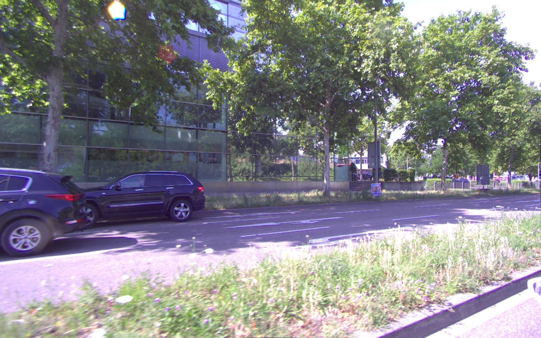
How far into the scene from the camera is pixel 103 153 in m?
20.3

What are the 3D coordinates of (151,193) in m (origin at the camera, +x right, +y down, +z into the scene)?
(-4.12, 0.72, 9.40)

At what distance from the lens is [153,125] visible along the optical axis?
1746 cm

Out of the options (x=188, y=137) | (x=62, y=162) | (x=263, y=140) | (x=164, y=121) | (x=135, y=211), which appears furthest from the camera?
(x=263, y=140)

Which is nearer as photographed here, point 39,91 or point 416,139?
point 39,91

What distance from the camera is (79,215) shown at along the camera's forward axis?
5.93 metres

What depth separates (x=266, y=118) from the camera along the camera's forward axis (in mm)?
15565

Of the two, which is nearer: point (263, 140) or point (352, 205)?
point (352, 205)

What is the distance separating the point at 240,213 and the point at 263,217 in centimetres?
150

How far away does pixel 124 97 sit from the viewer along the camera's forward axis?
587 inches

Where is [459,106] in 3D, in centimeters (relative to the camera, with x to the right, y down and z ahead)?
(1496, -500, 2221)

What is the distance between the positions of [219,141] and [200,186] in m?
24.3

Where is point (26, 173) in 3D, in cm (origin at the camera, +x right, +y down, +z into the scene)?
(-488, 5, 551)

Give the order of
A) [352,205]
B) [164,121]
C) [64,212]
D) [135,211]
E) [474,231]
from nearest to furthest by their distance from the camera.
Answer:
[474,231]
[64,212]
[135,211]
[352,205]
[164,121]

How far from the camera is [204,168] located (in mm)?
23855

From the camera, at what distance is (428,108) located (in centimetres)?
2119

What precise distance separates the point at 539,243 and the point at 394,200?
45.4ft

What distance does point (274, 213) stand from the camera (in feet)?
37.4

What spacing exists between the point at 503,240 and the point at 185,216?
29.4ft

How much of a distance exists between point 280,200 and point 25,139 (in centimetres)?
1703

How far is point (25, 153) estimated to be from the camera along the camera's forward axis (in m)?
53.5

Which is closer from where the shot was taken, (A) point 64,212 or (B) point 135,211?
(A) point 64,212

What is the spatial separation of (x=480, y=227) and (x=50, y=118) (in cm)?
1471
